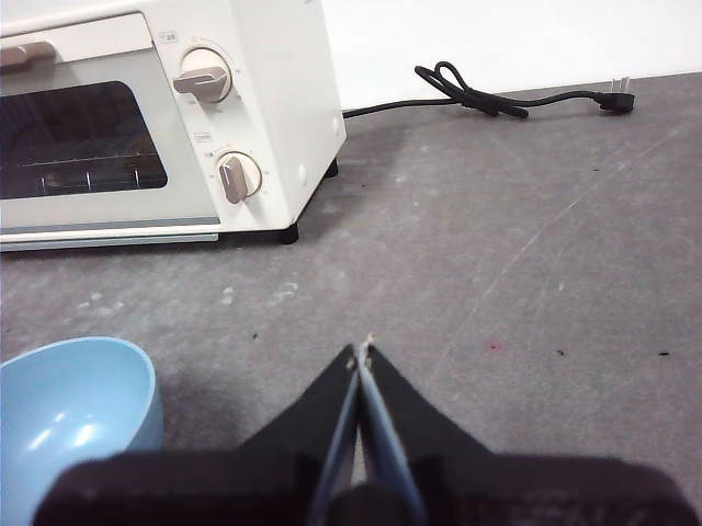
Prompt: Which way is the cream oven @ (161, 121) from the hand, and how far along each of the hand's axes? In mm, please. Reply in plain English.
Response: Estimate: 149 millimetres to the left, 36 millimetres up and 274 millimetres forward.

Prompt: How much should the claw move across and up or down to aim at the bowl @ (81, 400)? In mm, please. Answer in a sentence.
Response: Move the gripper 159 millimetres to the left and 105 millimetres down.

Prompt: Is the bowl @ (81, 400) still farther away than 280 millimetres along the line the tool tip is pointing?
Response: no

